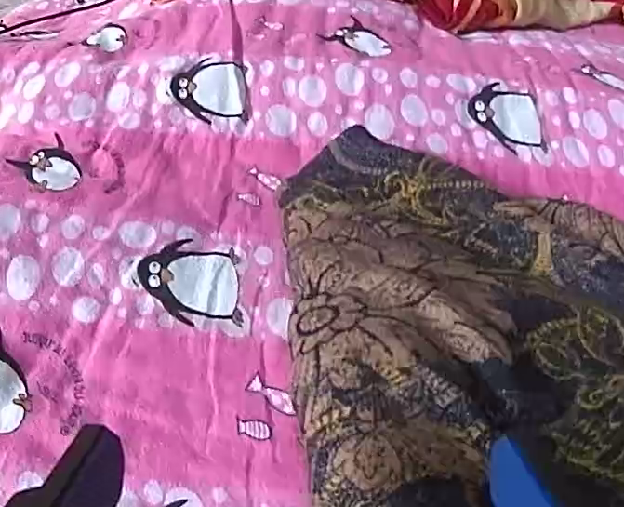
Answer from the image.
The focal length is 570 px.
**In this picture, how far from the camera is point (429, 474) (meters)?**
0.151 m

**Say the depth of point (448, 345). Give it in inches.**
7.5 in

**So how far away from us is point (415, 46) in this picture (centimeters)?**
37.6 cm

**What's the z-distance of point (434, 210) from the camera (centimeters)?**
26.9 cm

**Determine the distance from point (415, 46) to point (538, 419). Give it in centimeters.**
28.4 cm

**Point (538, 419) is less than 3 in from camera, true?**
no

